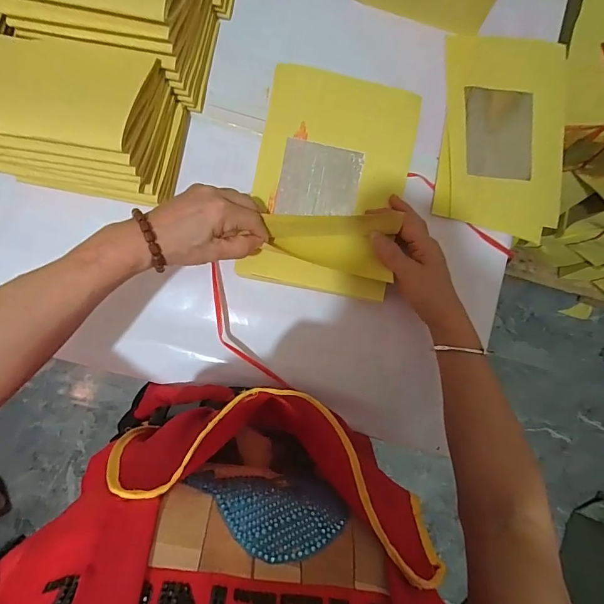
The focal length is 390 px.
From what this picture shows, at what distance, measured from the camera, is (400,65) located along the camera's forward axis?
48.9 cm

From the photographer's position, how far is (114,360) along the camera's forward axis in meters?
0.429

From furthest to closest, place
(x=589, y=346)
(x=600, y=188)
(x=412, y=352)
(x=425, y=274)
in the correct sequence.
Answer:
(x=589, y=346) → (x=600, y=188) → (x=412, y=352) → (x=425, y=274)

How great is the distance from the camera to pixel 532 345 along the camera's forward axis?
1.426 m

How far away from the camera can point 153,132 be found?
393mm

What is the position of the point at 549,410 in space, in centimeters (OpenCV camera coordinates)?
(90.1, 39.3, 142.8)

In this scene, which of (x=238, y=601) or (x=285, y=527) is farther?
(x=285, y=527)

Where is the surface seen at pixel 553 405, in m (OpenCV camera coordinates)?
(0.912, 0.373, 1.423)

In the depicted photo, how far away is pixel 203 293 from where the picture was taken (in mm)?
452

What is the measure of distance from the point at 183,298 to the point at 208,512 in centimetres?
28.8

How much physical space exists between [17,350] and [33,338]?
1.2cm

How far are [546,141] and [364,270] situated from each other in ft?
0.988

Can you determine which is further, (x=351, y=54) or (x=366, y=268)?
(x=351, y=54)

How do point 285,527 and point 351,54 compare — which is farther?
point 351,54

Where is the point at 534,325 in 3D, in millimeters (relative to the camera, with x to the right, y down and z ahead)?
(830, 84, 1404)

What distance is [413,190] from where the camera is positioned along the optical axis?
473mm

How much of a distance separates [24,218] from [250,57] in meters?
0.346

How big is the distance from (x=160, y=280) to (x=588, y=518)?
5.313 feet

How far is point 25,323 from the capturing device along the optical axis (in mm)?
277

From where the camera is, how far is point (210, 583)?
171 millimetres

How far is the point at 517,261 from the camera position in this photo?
1.305m

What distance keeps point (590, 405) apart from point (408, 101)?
1.476 metres

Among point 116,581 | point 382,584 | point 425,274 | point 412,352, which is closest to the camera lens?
point 116,581
